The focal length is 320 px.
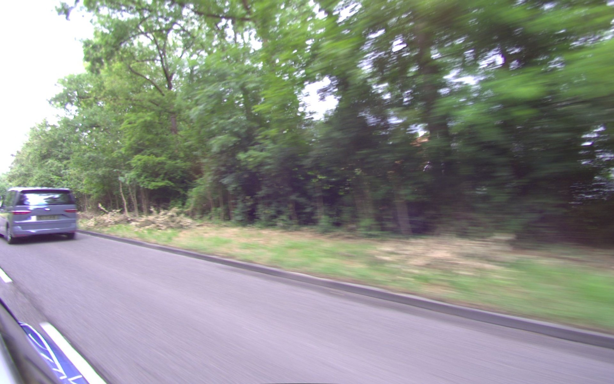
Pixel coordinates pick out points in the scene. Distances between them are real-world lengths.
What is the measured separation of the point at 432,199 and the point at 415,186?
0.54 metres

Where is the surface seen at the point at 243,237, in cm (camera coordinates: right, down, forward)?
(-175, 137, 958)

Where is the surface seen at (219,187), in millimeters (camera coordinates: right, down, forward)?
(-3636, -167, 14004)

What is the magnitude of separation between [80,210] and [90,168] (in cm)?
1395

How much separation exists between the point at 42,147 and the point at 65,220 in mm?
26718

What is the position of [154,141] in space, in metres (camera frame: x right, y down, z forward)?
(-8.32, -2.71, 18.00)

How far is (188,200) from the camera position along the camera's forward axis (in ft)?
60.0

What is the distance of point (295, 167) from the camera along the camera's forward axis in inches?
470

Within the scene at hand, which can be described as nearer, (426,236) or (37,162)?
(426,236)

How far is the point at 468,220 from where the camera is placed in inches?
287

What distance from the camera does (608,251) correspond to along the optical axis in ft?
17.6

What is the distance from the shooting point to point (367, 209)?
8675mm

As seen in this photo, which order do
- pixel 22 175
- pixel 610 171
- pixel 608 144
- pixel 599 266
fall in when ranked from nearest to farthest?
pixel 599 266, pixel 608 144, pixel 610 171, pixel 22 175

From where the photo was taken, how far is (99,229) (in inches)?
520

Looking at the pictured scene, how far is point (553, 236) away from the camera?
244 inches

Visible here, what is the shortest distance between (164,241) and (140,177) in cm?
876

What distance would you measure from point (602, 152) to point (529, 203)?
54.2 inches

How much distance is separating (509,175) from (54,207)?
12229 mm

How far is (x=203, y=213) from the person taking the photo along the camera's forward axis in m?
15.4

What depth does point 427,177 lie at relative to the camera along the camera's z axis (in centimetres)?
711

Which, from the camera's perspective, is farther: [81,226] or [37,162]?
[37,162]

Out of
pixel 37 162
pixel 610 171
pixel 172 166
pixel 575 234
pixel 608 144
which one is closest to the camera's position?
pixel 608 144

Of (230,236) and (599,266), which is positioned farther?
(230,236)
